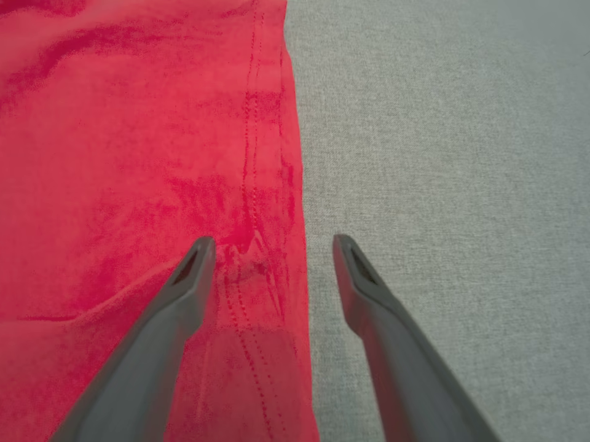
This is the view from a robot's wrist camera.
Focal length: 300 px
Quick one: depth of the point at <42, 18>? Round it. 14 centimeters
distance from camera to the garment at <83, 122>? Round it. 14 centimeters
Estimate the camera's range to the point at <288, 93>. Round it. 17 centimeters
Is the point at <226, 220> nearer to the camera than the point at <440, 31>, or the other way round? the point at <226, 220>
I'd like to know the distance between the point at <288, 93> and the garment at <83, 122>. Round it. 11 centimeters
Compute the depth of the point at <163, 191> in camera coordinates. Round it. 14 centimeters
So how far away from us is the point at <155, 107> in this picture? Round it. 15 centimeters
